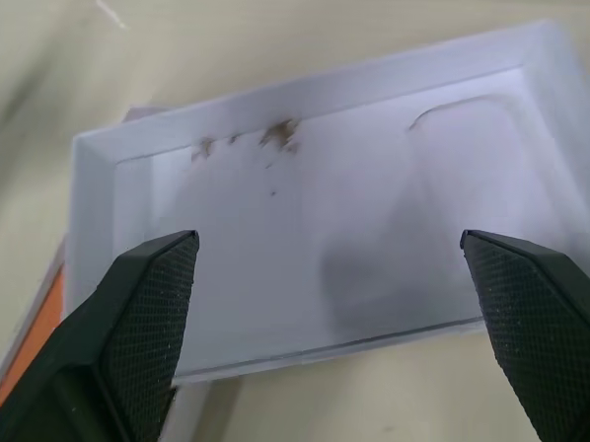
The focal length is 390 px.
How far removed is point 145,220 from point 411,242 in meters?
0.13

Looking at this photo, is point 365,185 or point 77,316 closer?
point 77,316

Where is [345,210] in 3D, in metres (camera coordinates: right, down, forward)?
(0.022, -0.005, 0.170)

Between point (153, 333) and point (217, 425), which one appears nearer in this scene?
point (153, 333)

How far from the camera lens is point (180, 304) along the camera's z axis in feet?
0.29

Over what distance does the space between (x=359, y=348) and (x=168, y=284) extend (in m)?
0.08

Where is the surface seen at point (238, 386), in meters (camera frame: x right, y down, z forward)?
(-0.022, 0.064, 0.150)

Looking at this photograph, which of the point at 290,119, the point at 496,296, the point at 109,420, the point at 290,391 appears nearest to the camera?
the point at 109,420

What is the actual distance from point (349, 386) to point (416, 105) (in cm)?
12.6

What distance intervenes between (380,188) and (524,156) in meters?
0.06

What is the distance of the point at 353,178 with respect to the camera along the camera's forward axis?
0.17 meters

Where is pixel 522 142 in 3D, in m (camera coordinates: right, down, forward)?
(0.094, -0.033, 0.159)

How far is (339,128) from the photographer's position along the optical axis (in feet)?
0.61

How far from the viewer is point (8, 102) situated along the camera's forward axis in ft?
0.98

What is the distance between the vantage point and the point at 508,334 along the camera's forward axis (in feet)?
0.27

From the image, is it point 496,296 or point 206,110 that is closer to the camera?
point 496,296

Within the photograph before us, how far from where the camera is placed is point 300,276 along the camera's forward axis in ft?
0.53

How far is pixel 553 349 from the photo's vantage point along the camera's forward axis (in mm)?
67

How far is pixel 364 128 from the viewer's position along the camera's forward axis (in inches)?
7.22

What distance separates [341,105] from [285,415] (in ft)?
0.45

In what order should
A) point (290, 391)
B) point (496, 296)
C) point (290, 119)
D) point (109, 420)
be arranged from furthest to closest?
point (290, 119)
point (290, 391)
point (496, 296)
point (109, 420)

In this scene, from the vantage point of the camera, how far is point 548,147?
155mm
